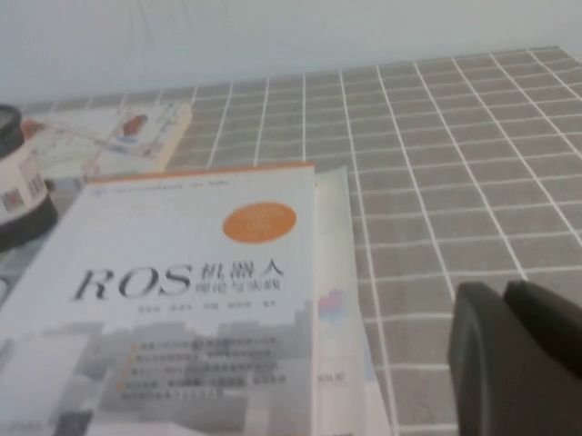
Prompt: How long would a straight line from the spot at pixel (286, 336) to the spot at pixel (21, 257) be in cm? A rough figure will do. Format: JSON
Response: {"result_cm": 27}

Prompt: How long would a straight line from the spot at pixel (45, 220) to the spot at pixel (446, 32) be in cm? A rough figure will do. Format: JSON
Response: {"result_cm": 54}

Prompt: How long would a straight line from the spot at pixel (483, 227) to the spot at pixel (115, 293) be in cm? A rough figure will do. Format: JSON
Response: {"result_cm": 26}

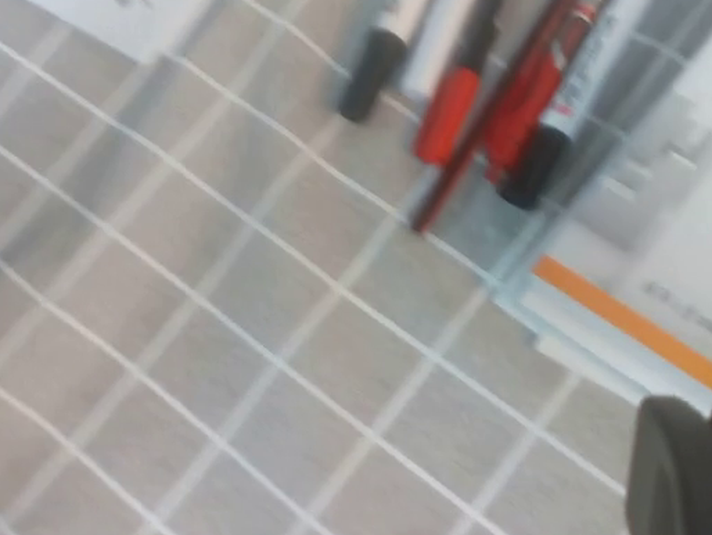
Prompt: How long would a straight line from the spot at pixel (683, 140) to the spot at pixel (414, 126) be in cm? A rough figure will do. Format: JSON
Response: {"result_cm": 11}

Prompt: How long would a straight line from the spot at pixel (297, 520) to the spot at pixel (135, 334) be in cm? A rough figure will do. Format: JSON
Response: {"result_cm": 10}

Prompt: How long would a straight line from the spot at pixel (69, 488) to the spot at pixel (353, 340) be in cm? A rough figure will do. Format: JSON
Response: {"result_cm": 12}

